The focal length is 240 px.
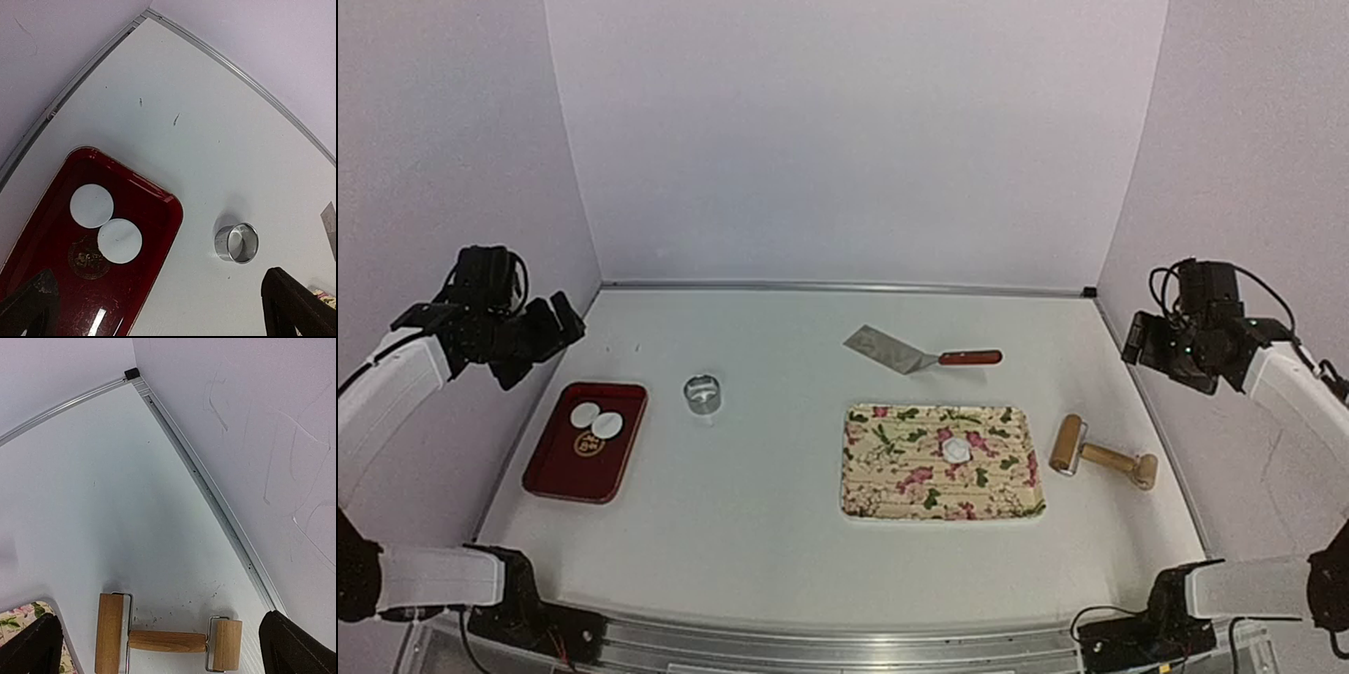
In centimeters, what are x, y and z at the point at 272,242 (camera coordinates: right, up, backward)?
(18.8, -13.4, -38.7)

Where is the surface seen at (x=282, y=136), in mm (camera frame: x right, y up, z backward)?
(249, 68, -476)

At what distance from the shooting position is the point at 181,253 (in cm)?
31.8

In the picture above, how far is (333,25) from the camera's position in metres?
0.312

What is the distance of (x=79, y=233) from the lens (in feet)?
0.888

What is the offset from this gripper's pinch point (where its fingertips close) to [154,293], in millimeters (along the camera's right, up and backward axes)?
(-15, -118, -194)

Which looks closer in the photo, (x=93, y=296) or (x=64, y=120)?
(x=93, y=296)

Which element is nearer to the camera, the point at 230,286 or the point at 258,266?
the point at 230,286

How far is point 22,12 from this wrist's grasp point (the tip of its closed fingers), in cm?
21.3

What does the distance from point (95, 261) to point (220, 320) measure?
21.1cm

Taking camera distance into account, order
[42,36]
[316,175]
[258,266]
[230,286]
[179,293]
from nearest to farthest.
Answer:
1. [42,36]
2. [179,293]
3. [230,286]
4. [258,266]
5. [316,175]

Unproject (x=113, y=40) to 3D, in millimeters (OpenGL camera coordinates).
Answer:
(-97, 227, -375)

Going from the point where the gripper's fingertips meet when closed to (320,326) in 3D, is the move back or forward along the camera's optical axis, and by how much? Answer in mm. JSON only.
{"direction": "back", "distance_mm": 44}

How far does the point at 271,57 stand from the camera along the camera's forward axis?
0.439 meters

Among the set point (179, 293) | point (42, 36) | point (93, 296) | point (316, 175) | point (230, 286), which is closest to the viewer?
point (42, 36)

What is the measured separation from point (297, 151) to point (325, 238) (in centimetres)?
21.4

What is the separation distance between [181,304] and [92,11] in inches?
16.01

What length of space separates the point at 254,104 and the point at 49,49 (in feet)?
1.310

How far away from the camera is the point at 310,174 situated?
48.4 cm

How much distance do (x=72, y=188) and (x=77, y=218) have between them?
38 millimetres

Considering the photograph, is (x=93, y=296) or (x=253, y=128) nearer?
(x=93, y=296)

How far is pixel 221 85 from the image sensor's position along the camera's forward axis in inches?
17.44

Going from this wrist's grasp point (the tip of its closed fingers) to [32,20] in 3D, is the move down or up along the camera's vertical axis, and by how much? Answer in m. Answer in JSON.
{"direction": "up", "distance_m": 0.179}

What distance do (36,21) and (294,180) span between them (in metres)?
0.506

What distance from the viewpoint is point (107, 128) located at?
32.8 cm

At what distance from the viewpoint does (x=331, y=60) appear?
372 mm

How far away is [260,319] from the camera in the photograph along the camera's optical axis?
341 mm
